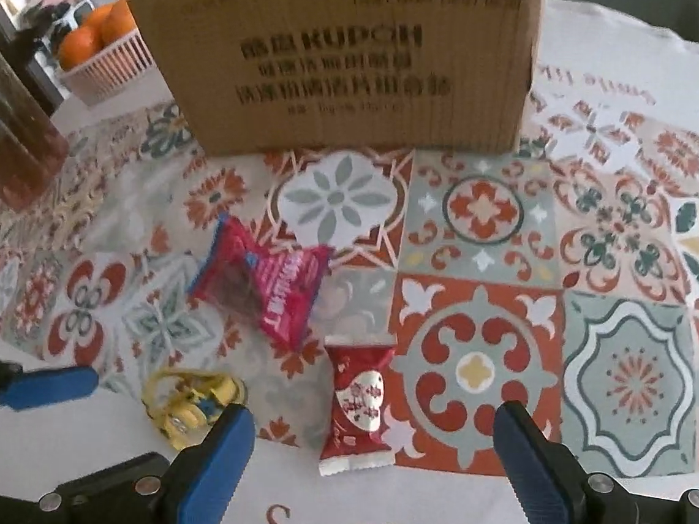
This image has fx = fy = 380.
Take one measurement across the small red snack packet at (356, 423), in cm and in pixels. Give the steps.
True span ~ 6.1 cm
Opposite edges: (356, 469), (357, 339)
Span in pixels = sqrt((357 - 356)**2 + (469 - 339)**2) = 130 px
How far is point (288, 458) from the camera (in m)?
0.174
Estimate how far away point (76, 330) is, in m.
0.223
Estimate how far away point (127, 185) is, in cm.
27.8
